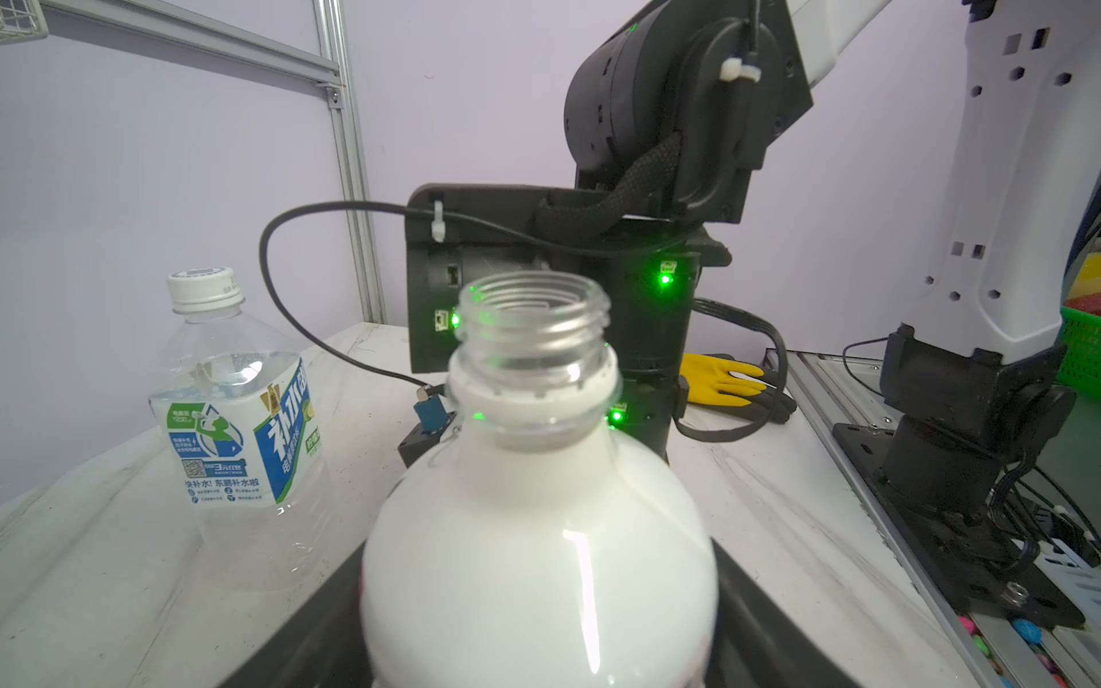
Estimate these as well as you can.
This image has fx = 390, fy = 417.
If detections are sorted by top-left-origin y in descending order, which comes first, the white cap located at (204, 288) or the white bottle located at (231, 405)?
the white bottle
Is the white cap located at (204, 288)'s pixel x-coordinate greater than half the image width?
no
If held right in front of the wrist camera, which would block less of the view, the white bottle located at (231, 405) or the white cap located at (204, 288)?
the white cap
